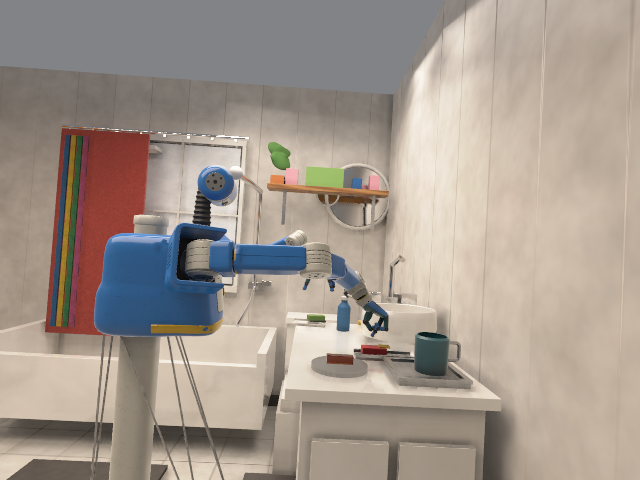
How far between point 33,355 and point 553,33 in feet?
9.48

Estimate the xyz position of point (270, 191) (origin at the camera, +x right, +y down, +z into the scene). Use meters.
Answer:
(-0.406, -0.397, 3.147)

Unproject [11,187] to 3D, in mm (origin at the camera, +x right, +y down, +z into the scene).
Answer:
(-2477, -422, 3085)

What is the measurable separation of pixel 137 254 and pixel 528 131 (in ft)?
3.97

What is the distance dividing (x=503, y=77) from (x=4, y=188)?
3.62 meters

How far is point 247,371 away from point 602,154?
2029 mm

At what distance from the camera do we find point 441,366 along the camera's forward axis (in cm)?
123.2

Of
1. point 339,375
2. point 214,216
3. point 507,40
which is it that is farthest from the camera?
point 214,216

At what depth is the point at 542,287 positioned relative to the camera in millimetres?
1023

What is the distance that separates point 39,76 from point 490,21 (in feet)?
11.16

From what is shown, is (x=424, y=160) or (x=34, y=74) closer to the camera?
(x=424, y=160)

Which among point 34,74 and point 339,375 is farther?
point 34,74

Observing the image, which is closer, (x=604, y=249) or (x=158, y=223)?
(x=604, y=249)

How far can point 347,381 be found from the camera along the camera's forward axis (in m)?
1.17

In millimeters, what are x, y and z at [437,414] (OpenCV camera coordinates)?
(343, 510, 1122)

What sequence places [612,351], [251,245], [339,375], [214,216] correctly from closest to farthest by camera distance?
[612,351] < [251,245] < [339,375] < [214,216]

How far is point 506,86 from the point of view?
1287mm

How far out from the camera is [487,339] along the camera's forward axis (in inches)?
51.59

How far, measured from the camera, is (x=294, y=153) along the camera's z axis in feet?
10.38

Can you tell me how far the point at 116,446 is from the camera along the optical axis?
1.18 metres

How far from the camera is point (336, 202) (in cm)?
310.6

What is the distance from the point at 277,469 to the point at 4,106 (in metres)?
3.44

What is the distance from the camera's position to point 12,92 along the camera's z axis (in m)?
3.11
